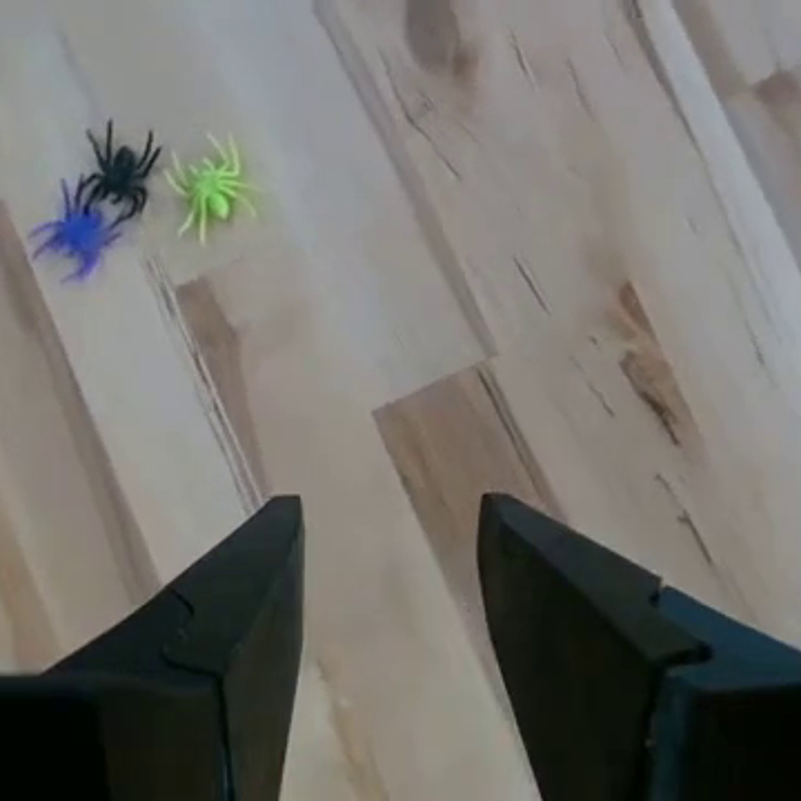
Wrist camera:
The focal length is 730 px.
Q1. When the small purple spider seen at column 78, row 234 is pulled away from the green spider seen at column 212, row 188, which side of the small purple spider seen at column 78, row 234 goes first, left or right?
A1. left

Q2. Is the black spider seen at column 123, row 167 closer to the image's right edge than to its left edge?
A2. no

Q3. If the camera panned right, would the black spider seen at column 123, row 167's distance from the centre of the view grow?
A3. yes

Q4. If motion from the small purple spider seen at column 78, row 234's position to the green spider seen at column 212, row 188's position continued one more equal step, would it end up to the right or left of the green spider seen at column 212, row 188?
A4. right

